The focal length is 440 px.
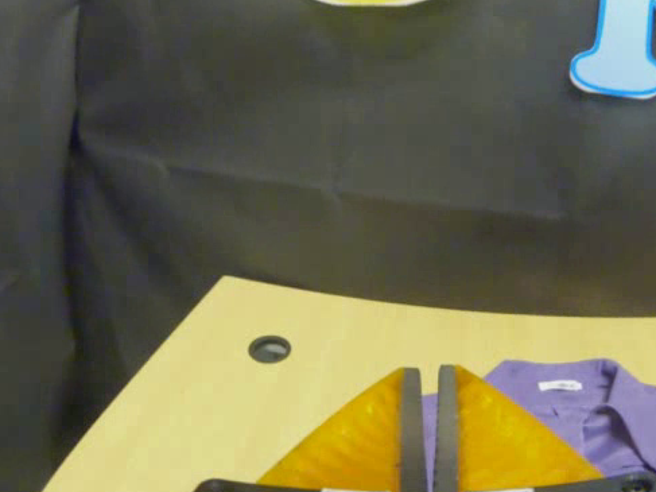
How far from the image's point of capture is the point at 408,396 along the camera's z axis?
0.130 metres

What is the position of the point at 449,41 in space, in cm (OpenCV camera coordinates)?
(14.6, -29.6, 46.9)

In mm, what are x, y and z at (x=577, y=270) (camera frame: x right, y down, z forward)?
(355, 51, 543)

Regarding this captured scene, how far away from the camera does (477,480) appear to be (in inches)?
3.24

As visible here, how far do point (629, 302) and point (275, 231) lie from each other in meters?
0.587

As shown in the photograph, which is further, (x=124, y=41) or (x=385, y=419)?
(x=124, y=41)

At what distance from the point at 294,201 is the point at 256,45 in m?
0.278

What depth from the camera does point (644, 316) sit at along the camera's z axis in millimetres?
545

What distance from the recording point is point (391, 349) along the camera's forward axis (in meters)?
0.551

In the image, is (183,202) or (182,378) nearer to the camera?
(182,378)

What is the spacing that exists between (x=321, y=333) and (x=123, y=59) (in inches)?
25.66

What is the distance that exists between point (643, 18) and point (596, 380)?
1.770 ft

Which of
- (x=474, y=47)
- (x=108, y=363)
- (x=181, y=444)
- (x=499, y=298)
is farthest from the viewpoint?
(x=108, y=363)

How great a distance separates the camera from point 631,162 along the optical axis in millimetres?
441

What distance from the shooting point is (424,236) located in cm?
60.0

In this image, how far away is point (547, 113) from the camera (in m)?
0.461

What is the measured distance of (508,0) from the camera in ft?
1.364
